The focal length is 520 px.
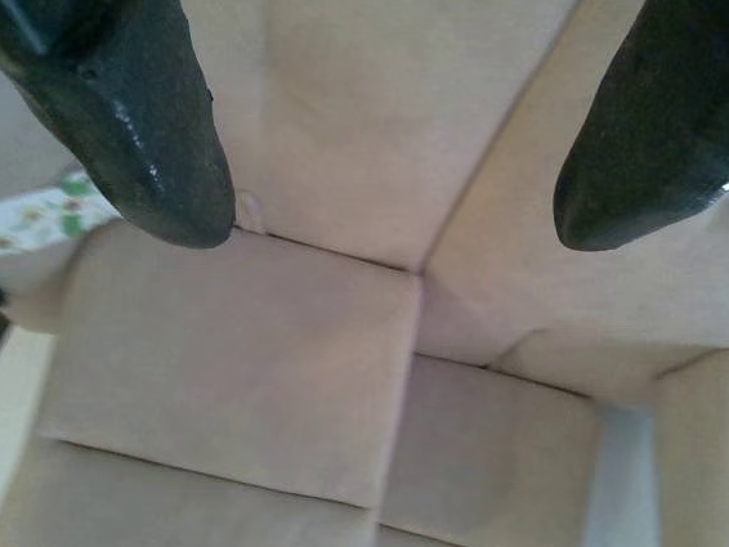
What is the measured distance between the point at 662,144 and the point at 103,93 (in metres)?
0.070

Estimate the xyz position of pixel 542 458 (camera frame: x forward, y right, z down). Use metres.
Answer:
(1.018, 0.344, 0.358)

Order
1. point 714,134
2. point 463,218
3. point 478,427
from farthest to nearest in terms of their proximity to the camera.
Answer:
point 478,427
point 463,218
point 714,134

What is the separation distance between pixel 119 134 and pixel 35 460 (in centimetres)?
99.0

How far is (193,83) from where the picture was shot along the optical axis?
0.250ft

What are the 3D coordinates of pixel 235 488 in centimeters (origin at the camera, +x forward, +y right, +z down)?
(84.4, -21.1, 35.0)

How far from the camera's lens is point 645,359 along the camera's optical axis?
3.118ft

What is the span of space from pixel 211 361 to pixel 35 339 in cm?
48.2

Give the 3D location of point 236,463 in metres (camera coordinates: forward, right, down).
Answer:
(0.839, -0.207, 0.308)

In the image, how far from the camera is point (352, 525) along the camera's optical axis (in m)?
0.832

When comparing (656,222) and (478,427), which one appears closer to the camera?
(656,222)

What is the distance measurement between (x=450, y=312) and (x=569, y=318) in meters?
0.200

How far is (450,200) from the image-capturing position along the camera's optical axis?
0.726 m

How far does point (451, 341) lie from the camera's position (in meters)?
1.023

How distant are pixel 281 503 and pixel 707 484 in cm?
69.0

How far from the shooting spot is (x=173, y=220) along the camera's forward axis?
0.082 metres

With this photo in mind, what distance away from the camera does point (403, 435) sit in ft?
3.343

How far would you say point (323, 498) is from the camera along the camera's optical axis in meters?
0.839

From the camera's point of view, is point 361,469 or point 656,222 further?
point 361,469

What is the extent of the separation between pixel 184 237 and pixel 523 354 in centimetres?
97.8

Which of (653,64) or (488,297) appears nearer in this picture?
(653,64)

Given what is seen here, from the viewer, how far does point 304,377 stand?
86.3 cm

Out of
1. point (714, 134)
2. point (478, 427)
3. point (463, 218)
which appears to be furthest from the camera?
point (478, 427)
